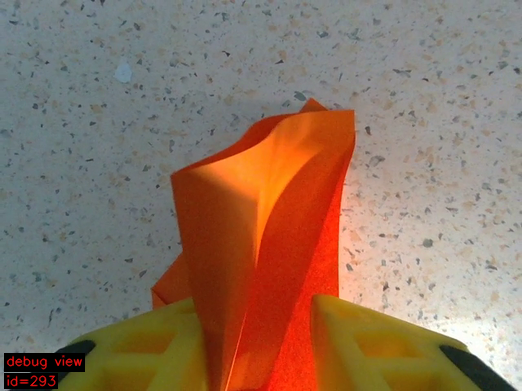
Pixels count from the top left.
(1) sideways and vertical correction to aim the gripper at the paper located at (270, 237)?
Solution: 0.1 cm to the right / 1.9 cm up
